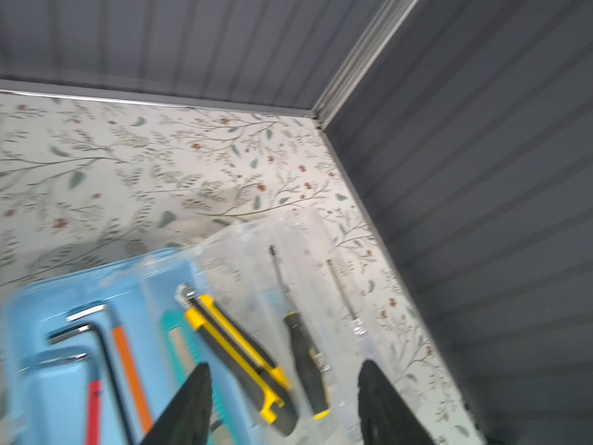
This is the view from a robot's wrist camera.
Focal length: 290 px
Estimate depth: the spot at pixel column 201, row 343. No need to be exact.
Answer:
11 inches, roughly.
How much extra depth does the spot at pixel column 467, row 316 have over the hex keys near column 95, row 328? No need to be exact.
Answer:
by 10 inches
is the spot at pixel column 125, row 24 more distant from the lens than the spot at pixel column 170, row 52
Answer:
no
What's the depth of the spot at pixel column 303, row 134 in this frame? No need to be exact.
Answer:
Estimated at 26 inches.
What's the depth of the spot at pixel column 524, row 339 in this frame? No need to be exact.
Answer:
Maybe 20 inches.
